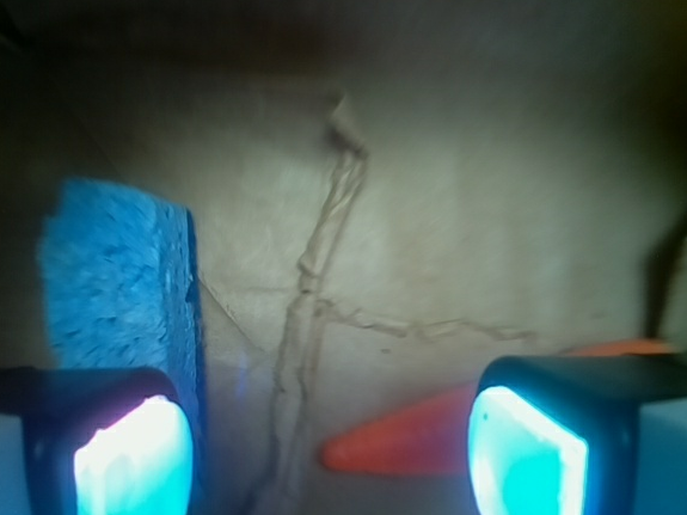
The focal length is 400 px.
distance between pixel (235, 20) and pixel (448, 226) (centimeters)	8.0
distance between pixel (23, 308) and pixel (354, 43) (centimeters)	11.2
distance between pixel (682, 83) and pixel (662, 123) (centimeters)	1.4
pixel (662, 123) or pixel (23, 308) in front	pixel (23, 308)
